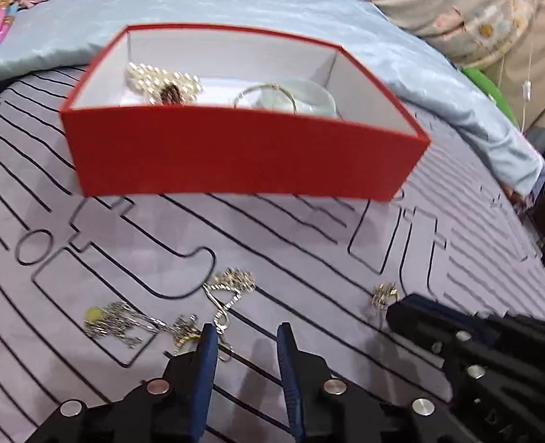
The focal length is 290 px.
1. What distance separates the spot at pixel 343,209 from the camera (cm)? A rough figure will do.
21
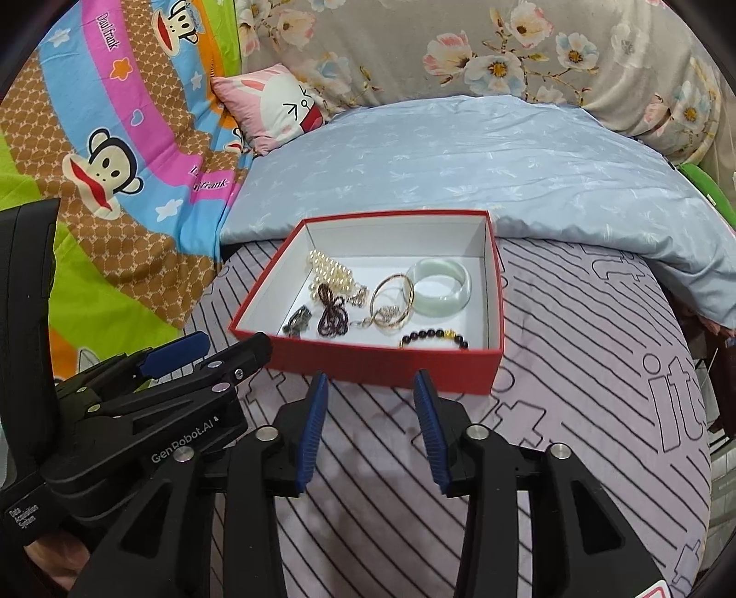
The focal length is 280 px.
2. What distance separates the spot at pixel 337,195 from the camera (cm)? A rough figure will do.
44
